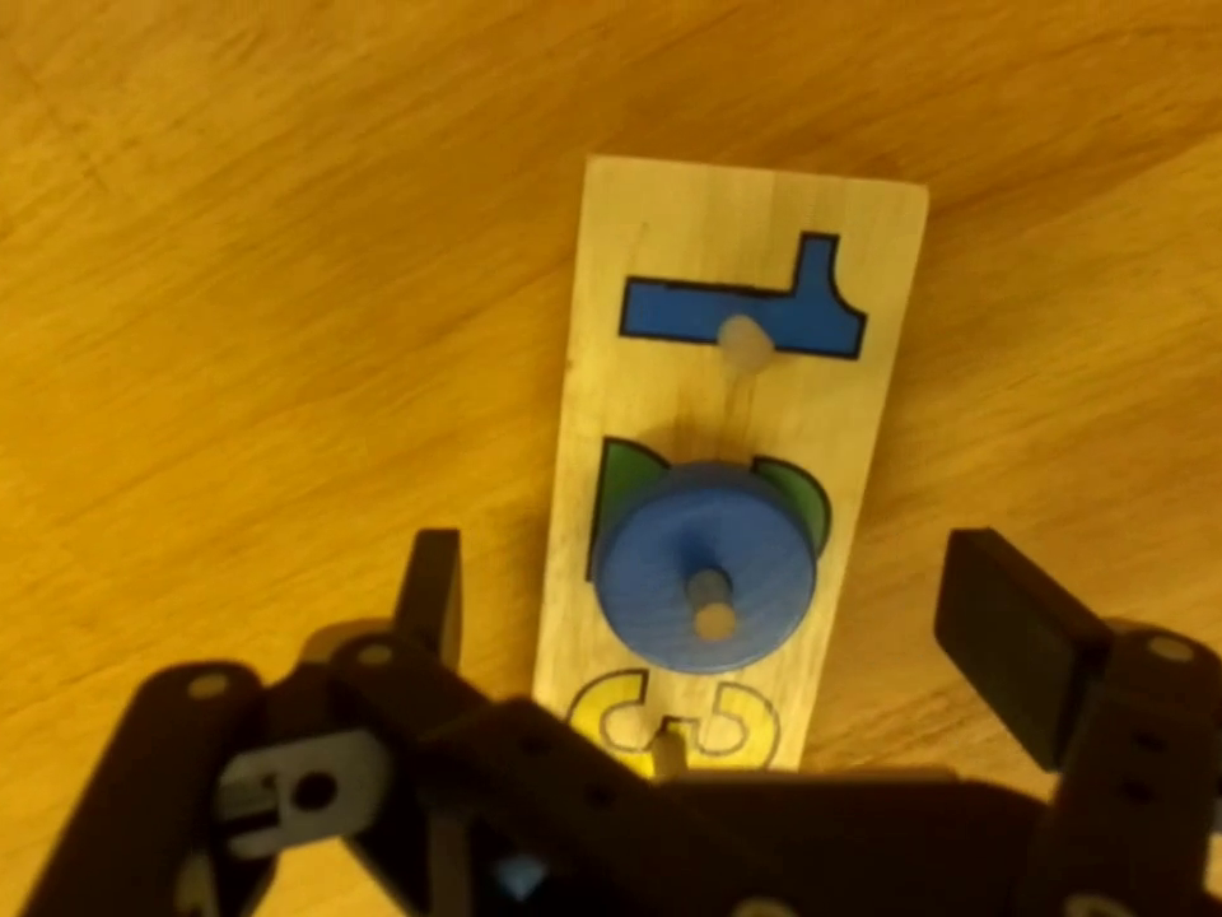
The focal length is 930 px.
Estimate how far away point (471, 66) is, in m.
0.150
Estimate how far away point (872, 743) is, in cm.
19.6
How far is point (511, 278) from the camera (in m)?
0.163
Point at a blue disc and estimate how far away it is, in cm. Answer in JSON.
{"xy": [710, 520], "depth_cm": 15.5}
